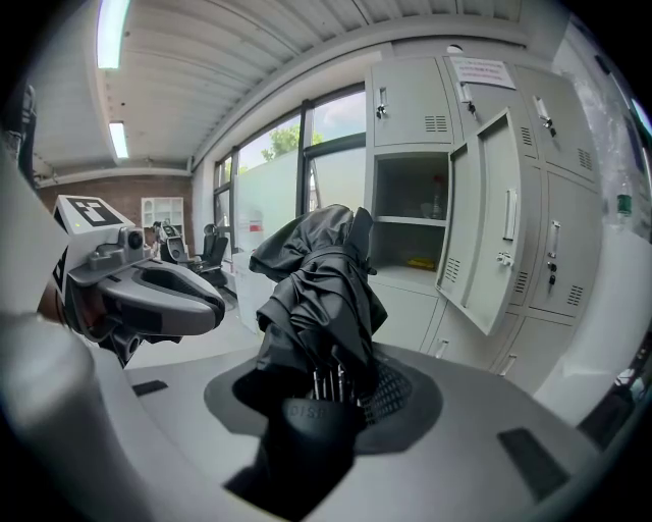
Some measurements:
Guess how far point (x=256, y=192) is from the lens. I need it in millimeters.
2010 mm

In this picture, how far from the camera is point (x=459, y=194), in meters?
0.319 m

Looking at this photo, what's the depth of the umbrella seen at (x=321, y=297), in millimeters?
97 mm

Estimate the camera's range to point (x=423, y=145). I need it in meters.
0.364 m

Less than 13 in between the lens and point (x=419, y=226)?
nope

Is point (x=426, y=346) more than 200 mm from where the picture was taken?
yep

